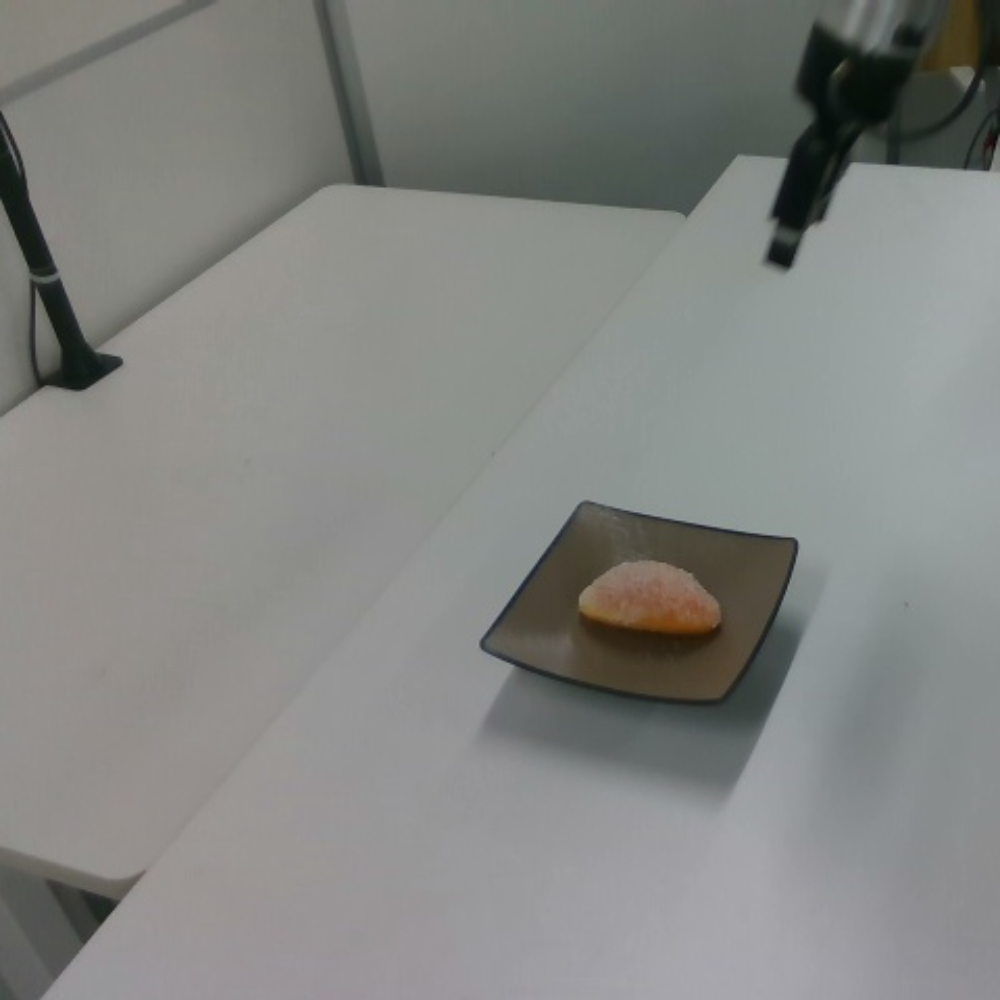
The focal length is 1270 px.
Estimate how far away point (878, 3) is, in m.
0.813
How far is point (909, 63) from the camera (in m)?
0.860
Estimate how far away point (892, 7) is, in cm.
81.3
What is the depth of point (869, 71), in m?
0.848
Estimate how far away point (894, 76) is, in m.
0.857
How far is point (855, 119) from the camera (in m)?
0.872
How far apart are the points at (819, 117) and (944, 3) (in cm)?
10.8
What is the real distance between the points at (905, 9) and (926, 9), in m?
0.015
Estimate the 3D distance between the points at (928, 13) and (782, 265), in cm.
20.1
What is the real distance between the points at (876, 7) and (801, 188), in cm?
12.5
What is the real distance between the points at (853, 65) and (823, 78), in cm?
2.1
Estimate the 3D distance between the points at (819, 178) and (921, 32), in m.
0.112
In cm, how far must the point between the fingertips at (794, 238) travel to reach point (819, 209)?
4.5
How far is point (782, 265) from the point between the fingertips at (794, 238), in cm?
4.9
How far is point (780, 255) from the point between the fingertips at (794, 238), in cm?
5.5
